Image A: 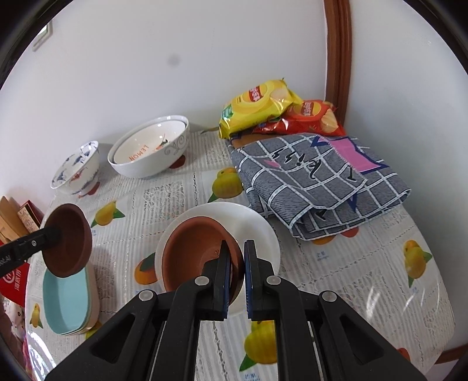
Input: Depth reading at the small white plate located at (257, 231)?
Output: about 18.2 cm
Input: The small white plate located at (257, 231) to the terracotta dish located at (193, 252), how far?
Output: about 7.6 cm
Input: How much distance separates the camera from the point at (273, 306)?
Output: about 6.6 cm
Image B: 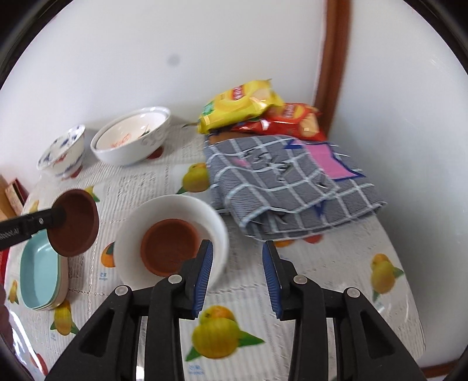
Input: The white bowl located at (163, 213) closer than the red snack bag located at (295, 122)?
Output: yes
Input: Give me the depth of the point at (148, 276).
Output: about 16.0 cm
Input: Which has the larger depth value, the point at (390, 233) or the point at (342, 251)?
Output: the point at (390, 233)
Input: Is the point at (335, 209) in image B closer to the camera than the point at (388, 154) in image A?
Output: yes
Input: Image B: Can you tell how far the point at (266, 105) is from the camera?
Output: about 30.7 cm
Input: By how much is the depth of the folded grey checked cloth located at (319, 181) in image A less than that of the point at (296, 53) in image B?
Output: 10.9 cm
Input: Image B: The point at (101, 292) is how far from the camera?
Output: about 16.8 cm
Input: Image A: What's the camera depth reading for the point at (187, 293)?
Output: about 6.7 cm
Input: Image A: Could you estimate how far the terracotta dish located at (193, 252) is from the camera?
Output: about 12.7 cm
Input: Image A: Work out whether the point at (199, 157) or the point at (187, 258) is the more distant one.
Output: the point at (199, 157)
